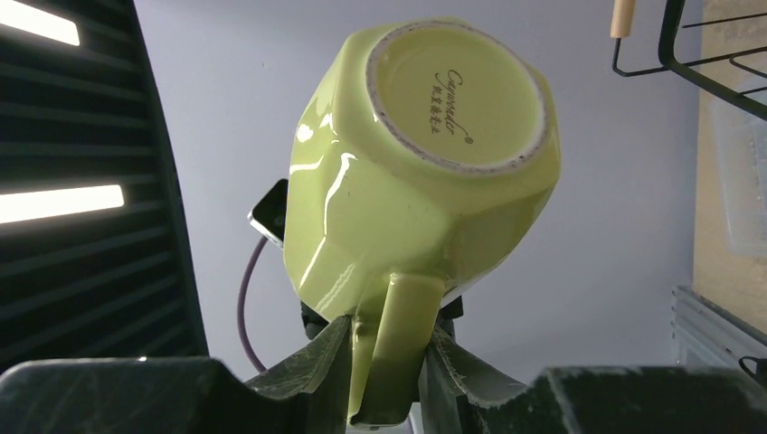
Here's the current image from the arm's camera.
| line length the wooden handle seen at x=624, y=17 to the yellow-green mug seen at x=424, y=160 | 42.4 cm. |
| the yellow-green mug seen at x=424, y=160 tip-to-tip length | 10.8 cm. |
| the yellow-green mug seen at x=424, y=160_width | 6.5 cm. |
